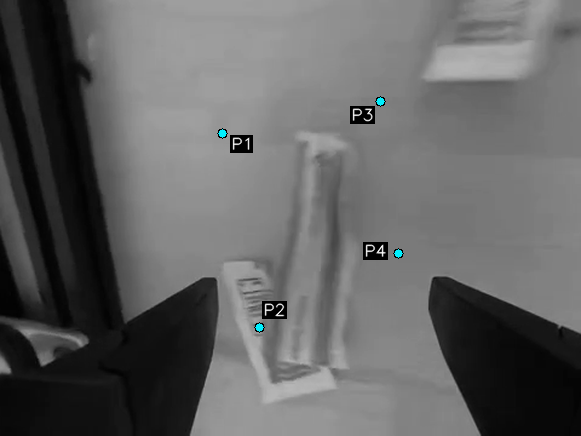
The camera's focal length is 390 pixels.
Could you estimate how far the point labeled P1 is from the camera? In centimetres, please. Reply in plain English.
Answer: Roughly 14.4 cm.
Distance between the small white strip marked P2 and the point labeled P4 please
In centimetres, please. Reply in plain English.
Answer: The distance is about 6.3 cm.
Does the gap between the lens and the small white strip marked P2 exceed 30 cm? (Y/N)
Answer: N
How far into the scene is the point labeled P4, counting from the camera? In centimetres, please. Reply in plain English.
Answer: Around 14.6 cm.
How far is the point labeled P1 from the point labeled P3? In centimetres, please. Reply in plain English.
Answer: approx 5.7 cm
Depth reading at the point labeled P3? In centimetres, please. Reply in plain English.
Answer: Looks like 12.9 cm.
